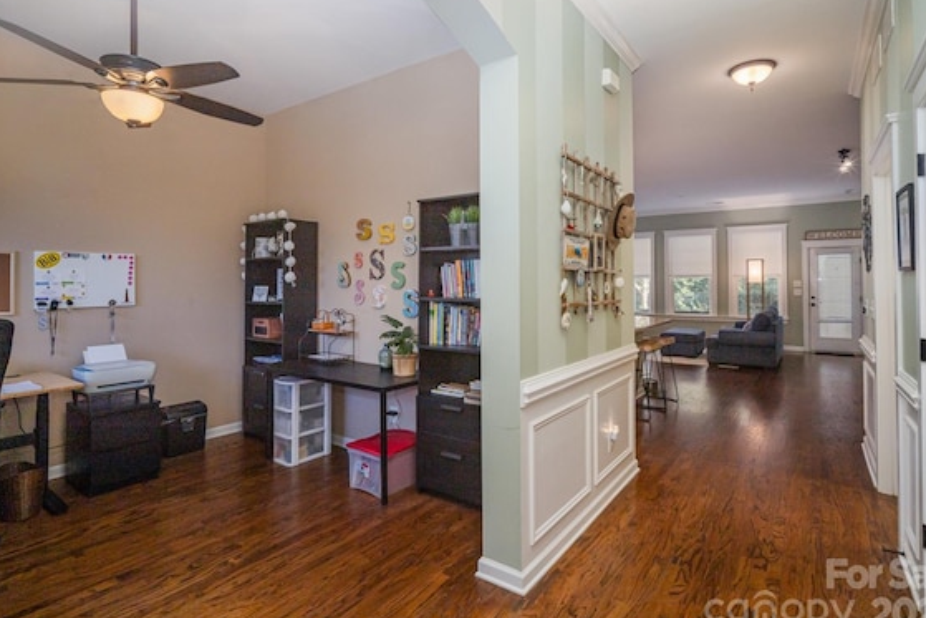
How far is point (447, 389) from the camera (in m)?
3.068
